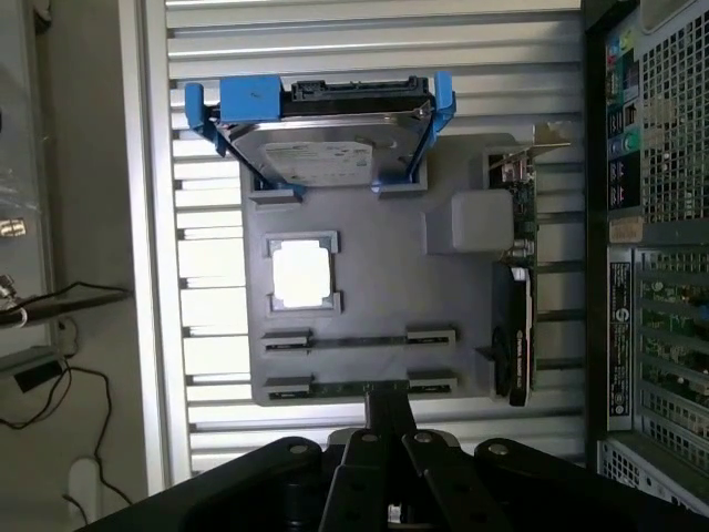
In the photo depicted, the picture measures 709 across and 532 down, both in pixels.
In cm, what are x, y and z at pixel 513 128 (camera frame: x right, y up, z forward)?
(12.8, 11.4, 34.7)

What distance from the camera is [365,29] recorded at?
34.8cm

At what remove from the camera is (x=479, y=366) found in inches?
13.12

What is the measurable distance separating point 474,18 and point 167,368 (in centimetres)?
37.7

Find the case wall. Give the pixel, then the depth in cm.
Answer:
(648,222), 28.1 cm

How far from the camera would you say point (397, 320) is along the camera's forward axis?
34.3 centimetres

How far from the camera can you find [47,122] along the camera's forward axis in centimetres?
120.5

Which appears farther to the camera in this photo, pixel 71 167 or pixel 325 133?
pixel 71 167

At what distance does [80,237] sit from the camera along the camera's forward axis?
47.79 inches

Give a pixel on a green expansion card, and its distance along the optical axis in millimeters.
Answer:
[523, 202], 272 millimeters

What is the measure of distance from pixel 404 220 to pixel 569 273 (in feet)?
0.463

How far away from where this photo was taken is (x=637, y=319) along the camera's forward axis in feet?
1.068

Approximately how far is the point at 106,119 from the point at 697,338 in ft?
4.514

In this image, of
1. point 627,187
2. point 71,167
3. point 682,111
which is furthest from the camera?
point 71,167

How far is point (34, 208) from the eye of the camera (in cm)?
109.9

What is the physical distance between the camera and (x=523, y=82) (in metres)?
0.346

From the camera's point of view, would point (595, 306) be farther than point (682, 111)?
Yes

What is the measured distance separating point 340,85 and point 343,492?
0.165m

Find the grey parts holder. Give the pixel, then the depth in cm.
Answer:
(377, 277), 34.2 cm

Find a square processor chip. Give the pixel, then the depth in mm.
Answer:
[301,275], 329 mm

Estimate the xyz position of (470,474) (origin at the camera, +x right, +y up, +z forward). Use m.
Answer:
(0.023, -0.041, 0.087)
